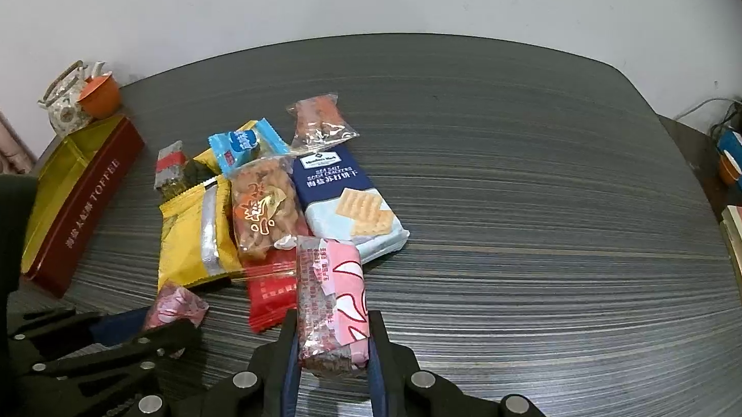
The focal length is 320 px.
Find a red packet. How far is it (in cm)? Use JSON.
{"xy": [272, 296], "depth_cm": 18.5}
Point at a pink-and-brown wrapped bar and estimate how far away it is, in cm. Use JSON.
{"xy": [329, 306], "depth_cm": 10.4}
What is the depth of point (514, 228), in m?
0.20
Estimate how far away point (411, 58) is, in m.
0.35
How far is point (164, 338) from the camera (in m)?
0.15
